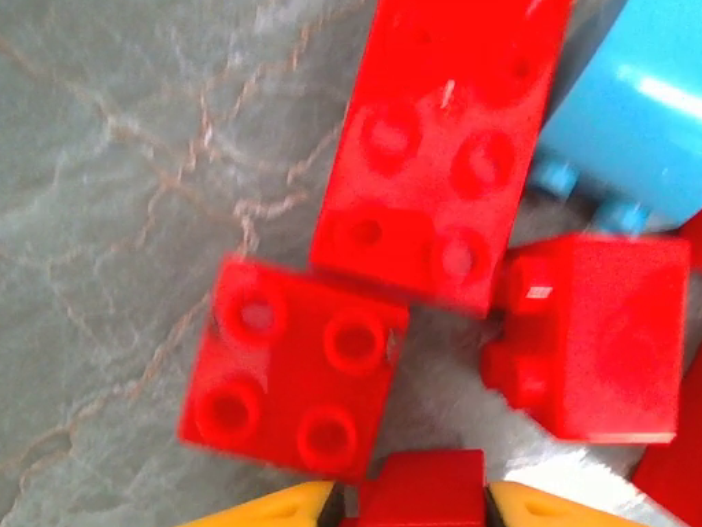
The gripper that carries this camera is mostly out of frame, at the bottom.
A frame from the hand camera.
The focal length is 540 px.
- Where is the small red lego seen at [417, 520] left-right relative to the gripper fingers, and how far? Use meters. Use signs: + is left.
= -0.001
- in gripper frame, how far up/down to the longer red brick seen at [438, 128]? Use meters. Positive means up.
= 0.060
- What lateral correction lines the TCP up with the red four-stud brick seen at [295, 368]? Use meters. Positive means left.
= 0.019
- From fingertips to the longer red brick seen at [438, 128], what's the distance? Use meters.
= 0.064
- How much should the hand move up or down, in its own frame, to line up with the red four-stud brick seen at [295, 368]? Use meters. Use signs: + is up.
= 0.026
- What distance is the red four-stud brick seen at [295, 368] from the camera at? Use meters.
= 0.086
